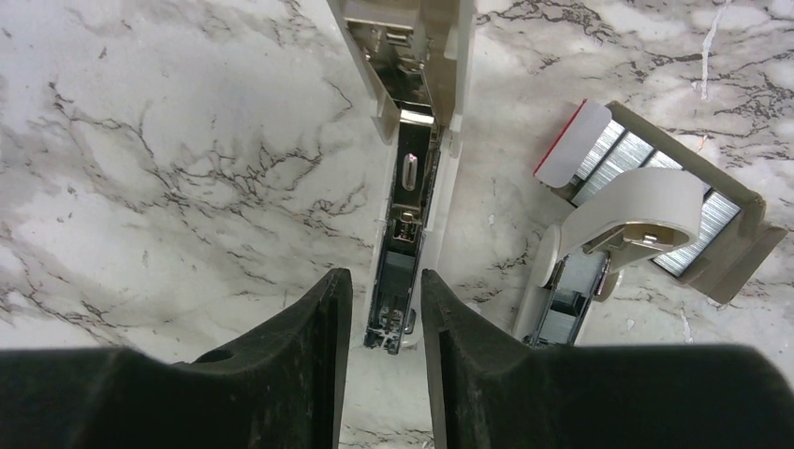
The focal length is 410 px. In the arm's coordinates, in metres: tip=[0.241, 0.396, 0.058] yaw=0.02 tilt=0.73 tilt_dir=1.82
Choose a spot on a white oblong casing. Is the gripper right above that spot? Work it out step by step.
White oblong casing: at (652, 195)
Where the gripper would land: (393, 268)
Offset right in the picture ≈ 0.077 m
Offset up in the picture ≈ 0.033 m
Picture right, in the arm's axes = (cos(yaw), sin(yaw)) = (cos(0.02), sin(0.02)) = (1.000, 0.020)
Picture up, in the arm's axes = (-sin(yaw), cos(yaw)) = (-0.020, 1.000)
Move = offset right · picture right + offset up · picture up = 0.077 · (1.000, 0.020) + 0.033 · (-0.020, 1.000) = (0.076, 0.035) m
Goal = tip + move = (0.241, 0.396) + (0.076, 0.035) = (0.317, 0.431) m
Length of the move = √(0.076² + 0.035²) = 0.084 m
Lined up (within 0.02 m)? 0.084 ≥ 0.02, so no
